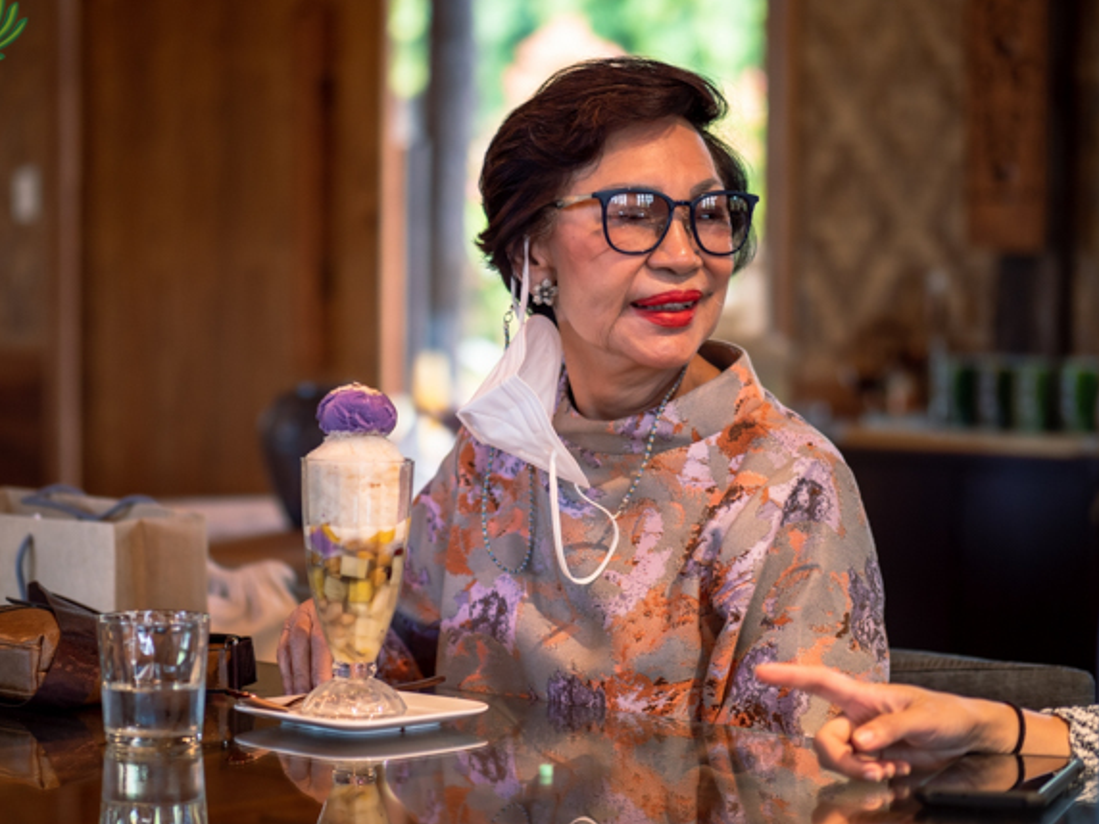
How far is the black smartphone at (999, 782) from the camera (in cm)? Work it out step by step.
Edges: (925, 782), (1071, 782)
Physical size across the view ≈ 9.9 cm
Size in the image = 1071 - 925 = 146 px
Focal length ≈ 2980 px
Depth = focal length * physical size / size in the image = 2980 * 9.9 / 146 = 202.1 cm
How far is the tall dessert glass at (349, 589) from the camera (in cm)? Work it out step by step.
Edges: (359, 471), (352, 718)
Physical size across the view ≈ 18.1 cm
Size in the image = sqrt((359 - 352)^2 + (718 - 471)^2) = 247 px
Depth = focal length * physical size / size in the image = 2980 * 18.1 / 247 = 218.4 cm
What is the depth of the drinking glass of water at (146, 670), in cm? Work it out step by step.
Edges: (149, 610), (149, 746)
Physical size across the view ≈ 9.9 cm
Size in the image = 746 - 610 = 136 px
Depth = focal length * physical size / size in the image = 2980 * 9.9 / 136 = 216.9 cm
